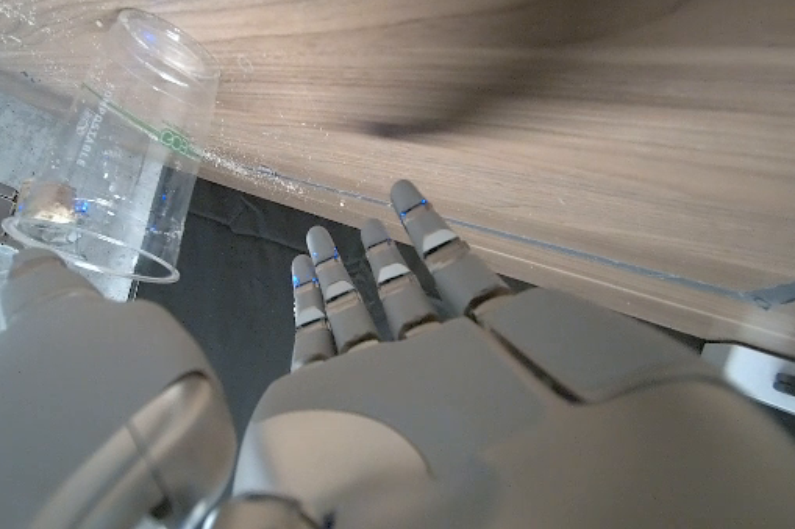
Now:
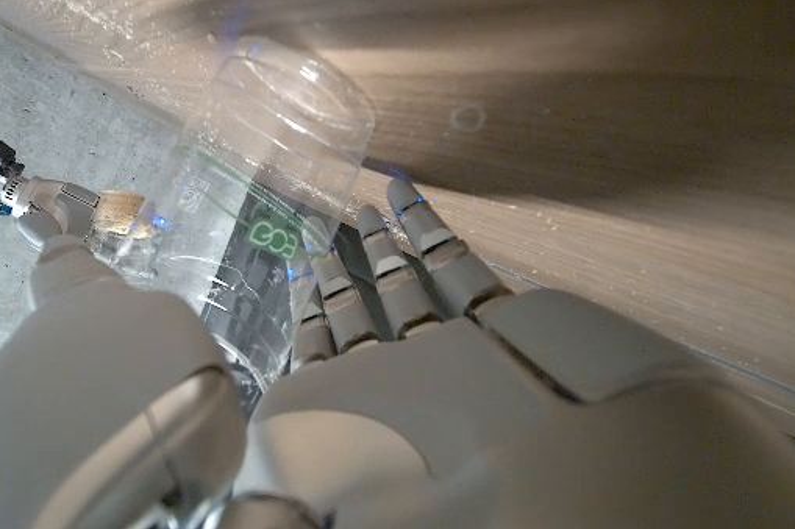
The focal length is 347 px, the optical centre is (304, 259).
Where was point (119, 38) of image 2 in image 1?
[21, 24]
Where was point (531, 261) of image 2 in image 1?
[348, 174]
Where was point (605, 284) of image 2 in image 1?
[379, 177]
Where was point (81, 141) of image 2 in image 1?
out of view
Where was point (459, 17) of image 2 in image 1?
[210, 13]
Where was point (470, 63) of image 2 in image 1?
[226, 34]
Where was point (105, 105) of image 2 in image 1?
out of view
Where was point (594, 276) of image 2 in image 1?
[372, 172]
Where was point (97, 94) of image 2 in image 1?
out of view
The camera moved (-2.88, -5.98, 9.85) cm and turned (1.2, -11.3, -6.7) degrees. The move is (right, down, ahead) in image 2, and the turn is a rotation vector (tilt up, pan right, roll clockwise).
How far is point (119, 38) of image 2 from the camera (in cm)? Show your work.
Match in image 1: (21, 24)
Lens distortion: small, but non-square pixels can throw off triangulation
Estimated depth ≈ 22.5 cm
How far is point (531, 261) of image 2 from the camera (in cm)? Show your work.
Match in image 1: (348, 174)
Lens distortion: small
With the camera's turn undone = (348, 174) rotated by (-1.2, 11.3, 6.7) degrees = (430, 188)
Shift in x = 430 − 531 = -101 px
Pixels from centre = 430 − 304 = 126 px
Depth = (focal length × move right − pixels from centre × move ahead) / shift = (347 × (-2.88) − 126 × 9.85) / (-101) = (-999.36 − 1241.1) / (-101) = -2240.46 / (-101) = 22.2 cm
